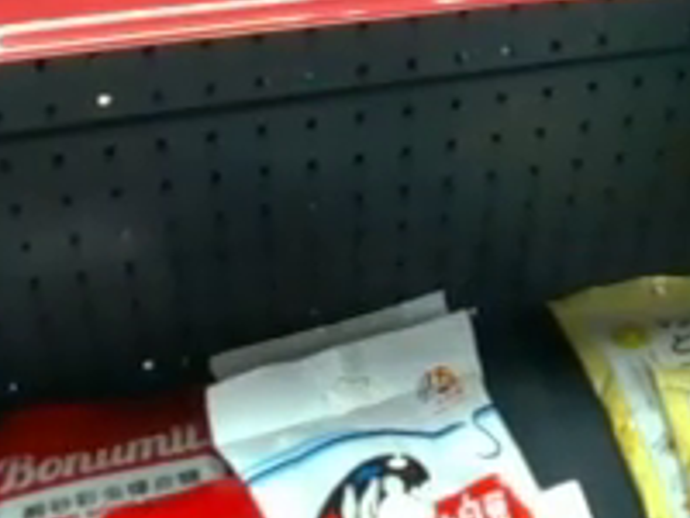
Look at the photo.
Q: Tell me: the spot at pixel (281, 464) or the spot at pixel (143, 309), which is nearer the camera?
A: spot at pixel (281, 464)
Q: what's the real distance the spot at pixel (281, 464) to the spot at pixel (39, 319)
In centimeters, please. Just the number.
A: 16.5
Q: Give the depth of the spot at pixel (188, 315) relative to the camera. In centimeters, please. Just the number.
A: 62.5
Q: how far between the spot at pixel (581, 146) and the spot at pixel (143, 309)
In centimeters, please. Just the number.
A: 25.5
Q: From where this photo was taken, how far away is the spot at pixel (39, 319)? In centimeters, please. Just the number.
A: 60.4
Q: From this vantage point, how far off is the spot at pixel (581, 146)? In centimeters, please. Just the number.
A: 63.2
